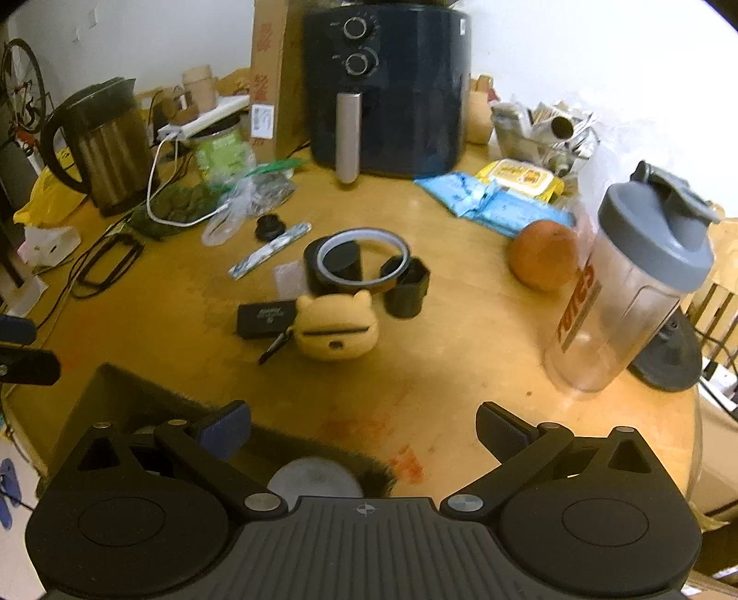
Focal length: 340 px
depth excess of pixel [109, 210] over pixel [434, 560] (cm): 48
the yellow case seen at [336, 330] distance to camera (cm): 28
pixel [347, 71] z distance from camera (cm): 38
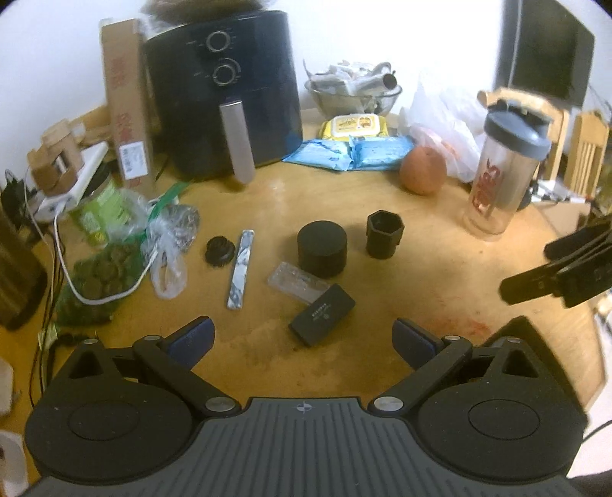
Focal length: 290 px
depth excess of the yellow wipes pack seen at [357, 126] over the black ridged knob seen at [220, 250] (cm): 17
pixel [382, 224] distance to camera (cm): 35
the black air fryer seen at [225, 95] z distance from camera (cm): 37
